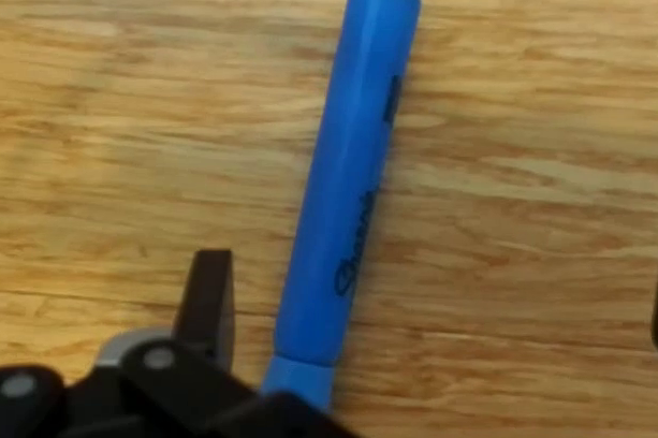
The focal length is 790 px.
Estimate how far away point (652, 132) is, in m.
0.19
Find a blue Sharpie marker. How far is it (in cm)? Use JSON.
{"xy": [344, 180], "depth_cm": 18.3}
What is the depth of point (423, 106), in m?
0.20
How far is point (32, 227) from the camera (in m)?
0.21
